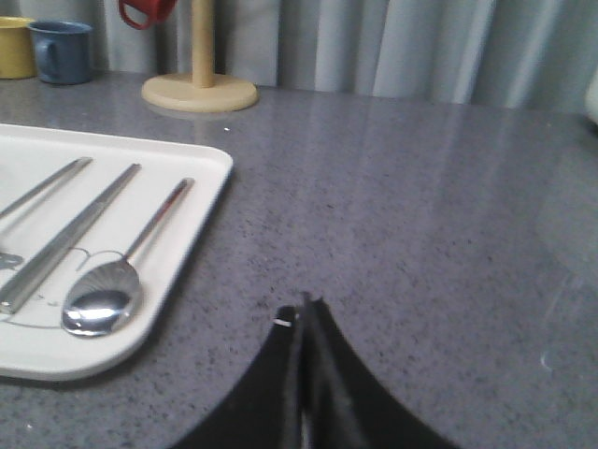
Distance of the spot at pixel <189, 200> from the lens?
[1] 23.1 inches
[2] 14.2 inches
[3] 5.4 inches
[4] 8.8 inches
2

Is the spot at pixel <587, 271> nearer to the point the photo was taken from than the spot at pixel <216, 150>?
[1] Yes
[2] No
1

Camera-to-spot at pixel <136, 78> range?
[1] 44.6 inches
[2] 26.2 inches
2

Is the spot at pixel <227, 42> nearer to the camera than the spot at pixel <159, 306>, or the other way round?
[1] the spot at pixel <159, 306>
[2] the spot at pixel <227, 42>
1

